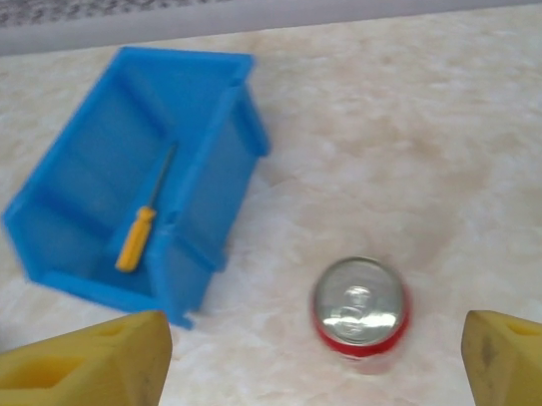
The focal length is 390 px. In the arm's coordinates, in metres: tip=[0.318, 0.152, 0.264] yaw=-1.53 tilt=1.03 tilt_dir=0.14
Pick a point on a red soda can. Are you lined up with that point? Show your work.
Red soda can: pixel (359, 310)
Spot straight below the gripper: (371, 399)
Offset right in the picture ≈ 0.003 m
Offset up in the picture ≈ 0.041 m
Picture right, in the arm's axes = (cos(yaw), sin(yaw)) = (cos(-1.53), sin(-1.53)) = (0.041, -0.999)
Picture up, in the arm's axes = (-sin(yaw), cos(yaw)) = (0.999, 0.041)
Move = offset right * picture right + offset up * picture up = 0.003 * (0.041, -0.999) + 0.041 * (0.999, 0.041) = (0.041, -0.001) m
Goal = tip + move = (0.318, 0.152) + (0.041, -0.001) = (0.359, 0.151) m
Length of the move = sqrt(0.041^2 + (-0.001)^2) = 0.041 m
Lined up (within 0.02 m)? 0.041 >= 0.02, so no
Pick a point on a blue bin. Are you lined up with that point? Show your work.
Blue bin: pixel (210, 154)
Spot straight below the gripper: (371, 399)
Offset right in the picture ≈ -0.110 m
Offset up in the picture ≈ 0.172 m
Picture right, in the arm's axes = (cos(yaw), sin(yaw)) = (cos(-1.53), sin(-1.53)) = (0.041, -0.999)
Picture up, in the arm's axes = (-sin(yaw), cos(yaw)) = (0.999, 0.041)
Move = offset right * picture right + offset up * picture up = -0.110 * (0.041, -0.999) + 0.172 * (0.999, 0.041) = (0.167, 0.117) m
Goal = tip + move = (0.318, 0.152) + (0.167, 0.117) = (0.485, 0.269) m
Length of the move = sqrt(0.167^2 + 0.117^2) = 0.204 m
Lined up (within 0.02 m)? 0.204 >= 0.02, so no
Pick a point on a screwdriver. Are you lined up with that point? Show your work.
Screwdriver: pixel (137, 235)
Spot straight below the gripper: (371, 399)
Offset right in the picture ≈ -0.221 m
Offset up in the picture ≈ 0.148 m
Picture right, in the arm's axes = (cos(yaw), sin(yaw)) = (cos(-1.53), sin(-1.53)) = (0.041, -0.999)
Picture up, in the arm's axes = (-sin(yaw), cos(yaw)) = (0.999, 0.041)
Move = offset right * picture right + offset up * picture up = -0.221 * (0.041, -0.999) + 0.148 * (0.999, 0.041) = (0.139, 0.227) m
Goal = tip + move = (0.318, 0.152) + (0.139, 0.227) = (0.457, 0.379) m
Length of the move = sqrt(0.139^2 + 0.227^2) = 0.266 m
Lined up (within 0.02 m)? 0.266 >= 0.02, so no
